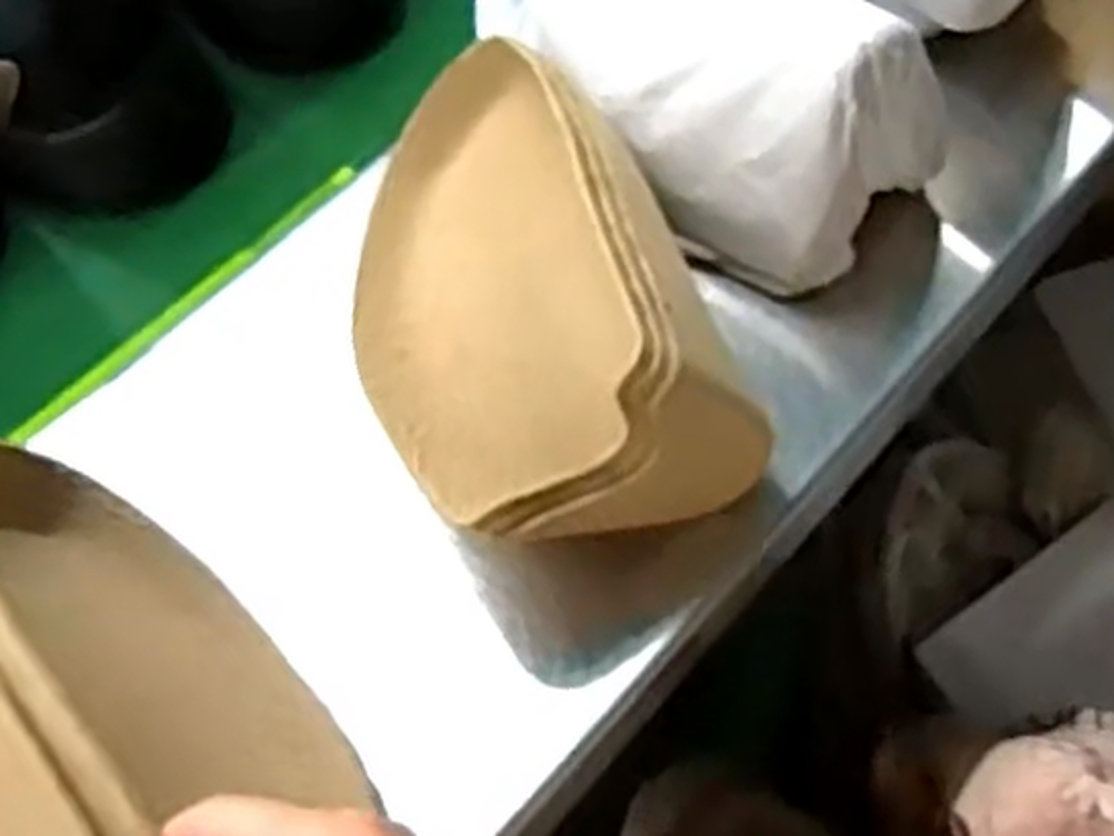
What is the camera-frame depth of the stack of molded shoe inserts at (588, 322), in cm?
50.0
